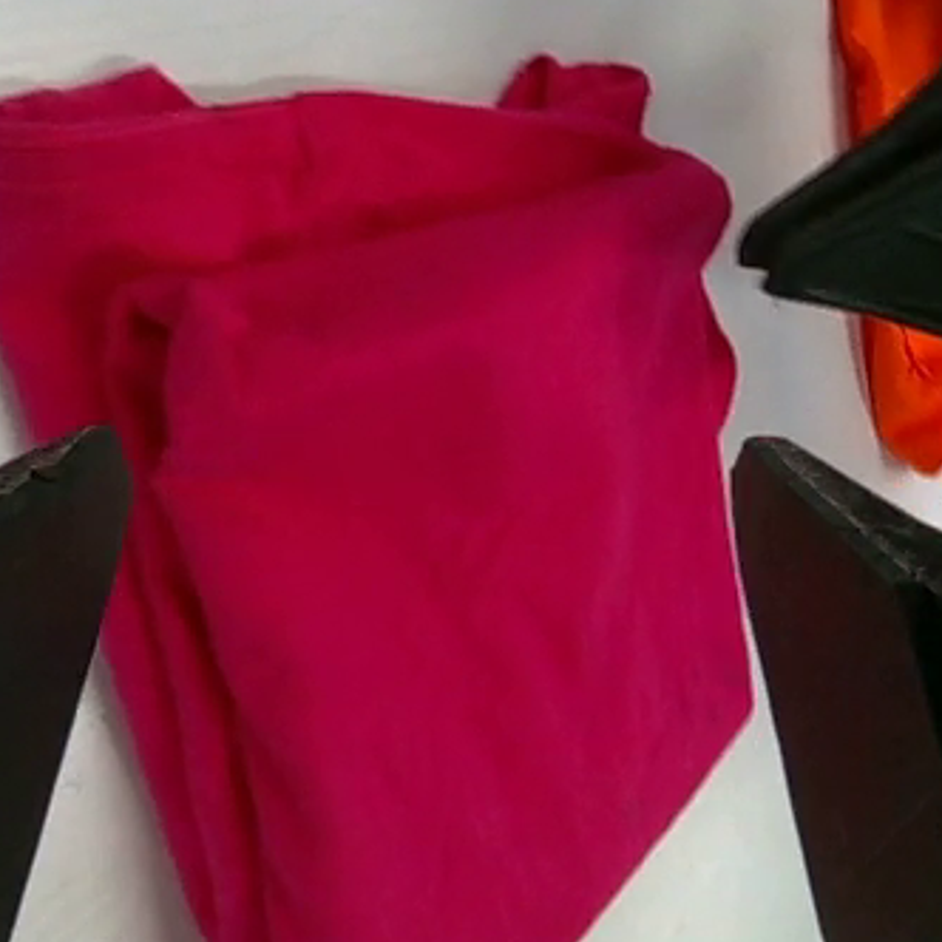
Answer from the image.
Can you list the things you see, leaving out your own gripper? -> Pink garment, orange item, black object, white surface.
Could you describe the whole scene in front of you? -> A bright pink piece of clothing lies loosely folded on a white surface, between the two dark fingers of my gripper. At the right edge there is part of an orange item, with a black pointed object over it.
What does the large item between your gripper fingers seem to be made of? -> It seems to be made of soft fabric.
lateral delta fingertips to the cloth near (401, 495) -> 10 mm left.
